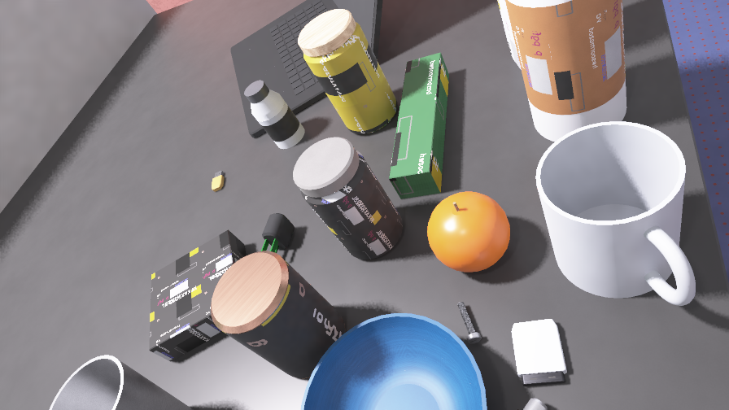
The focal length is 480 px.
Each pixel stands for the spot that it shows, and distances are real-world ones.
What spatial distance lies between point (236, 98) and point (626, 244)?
683 mm

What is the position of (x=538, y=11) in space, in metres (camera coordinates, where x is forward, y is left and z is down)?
(0.373, -0.135, -0.150)

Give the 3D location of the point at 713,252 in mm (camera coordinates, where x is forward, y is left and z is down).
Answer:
(359, -261, 36)

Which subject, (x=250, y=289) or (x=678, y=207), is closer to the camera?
(x=678, y=207)

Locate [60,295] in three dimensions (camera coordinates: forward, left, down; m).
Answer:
(0.691, 0.438, 0.131)

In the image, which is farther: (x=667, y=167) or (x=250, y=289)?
(x=250, y=289)

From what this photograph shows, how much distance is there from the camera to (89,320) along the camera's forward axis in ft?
2.057

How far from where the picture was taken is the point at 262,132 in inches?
28.28

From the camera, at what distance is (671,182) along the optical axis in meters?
0.335

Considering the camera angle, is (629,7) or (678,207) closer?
(678,207)

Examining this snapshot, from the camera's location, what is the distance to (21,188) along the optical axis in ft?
3.245

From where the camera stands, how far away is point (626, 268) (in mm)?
334

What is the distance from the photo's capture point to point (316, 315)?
1.333ft

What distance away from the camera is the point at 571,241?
13.15 inches

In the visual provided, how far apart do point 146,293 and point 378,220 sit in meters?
0.347

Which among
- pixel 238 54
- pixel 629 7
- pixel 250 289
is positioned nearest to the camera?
pixel 250 289

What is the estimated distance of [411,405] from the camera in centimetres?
38.1

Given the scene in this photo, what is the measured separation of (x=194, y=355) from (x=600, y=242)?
0.414 meters

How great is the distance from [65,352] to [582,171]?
2.084ft

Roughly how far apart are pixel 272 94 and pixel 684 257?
49.5 cm

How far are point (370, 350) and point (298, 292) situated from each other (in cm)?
8.1

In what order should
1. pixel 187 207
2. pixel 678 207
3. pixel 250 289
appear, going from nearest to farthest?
pixel 678 207
pixel 250 289
pixel 187 207

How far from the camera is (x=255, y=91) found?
0.616 m
